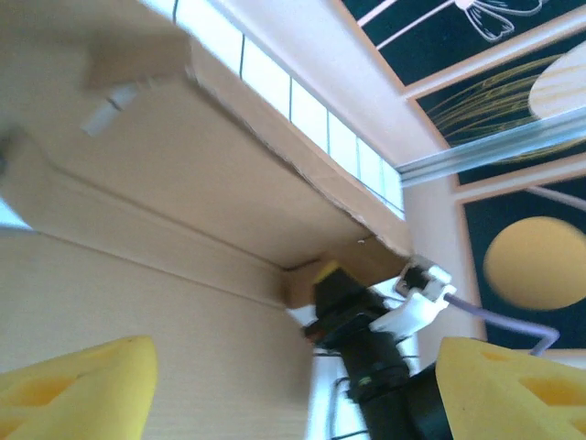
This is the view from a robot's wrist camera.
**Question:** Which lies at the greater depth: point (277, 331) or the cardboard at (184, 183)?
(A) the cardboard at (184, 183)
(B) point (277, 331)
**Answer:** (B) point (277, 331)

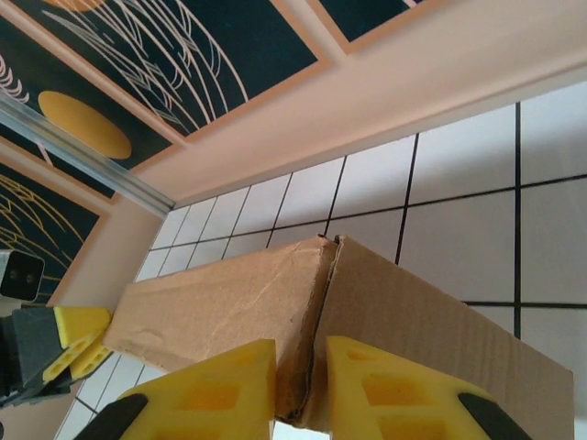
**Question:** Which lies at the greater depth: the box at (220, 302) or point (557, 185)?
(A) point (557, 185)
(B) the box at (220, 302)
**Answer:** (A) point (557, 185)

